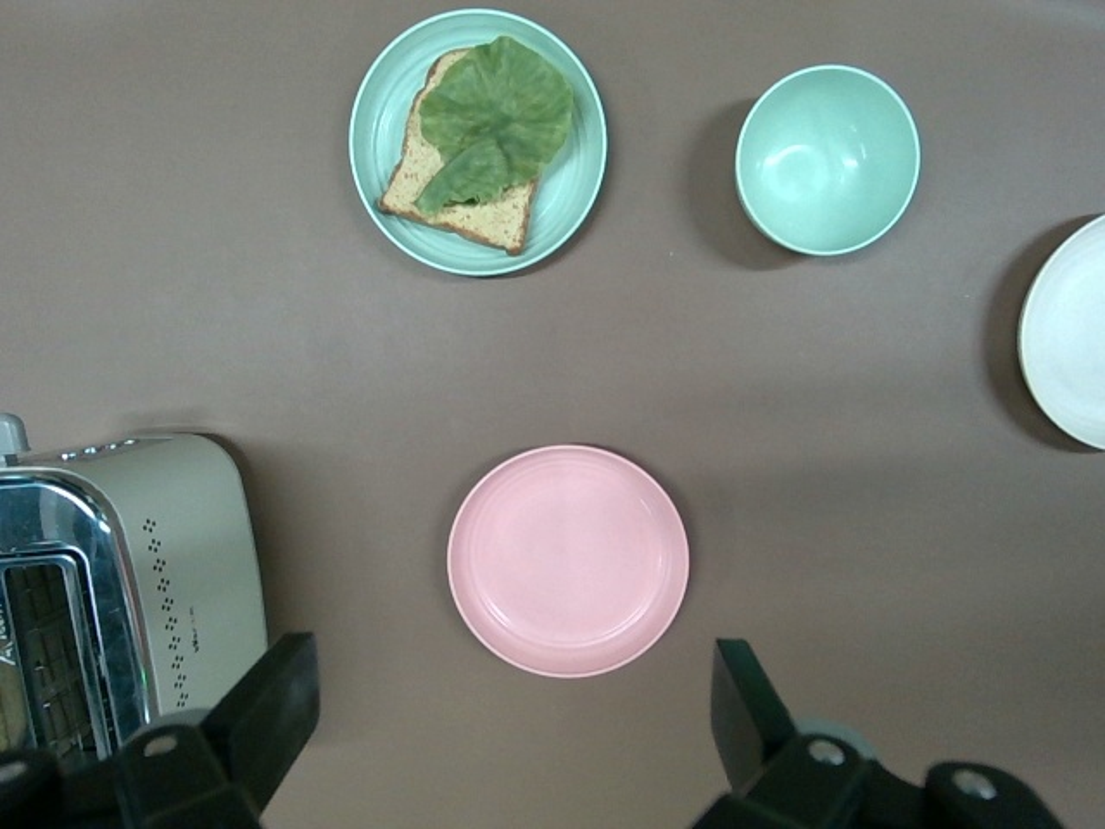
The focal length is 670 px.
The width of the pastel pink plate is twenty centimetres.
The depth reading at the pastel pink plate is fifty-seven centimetres.
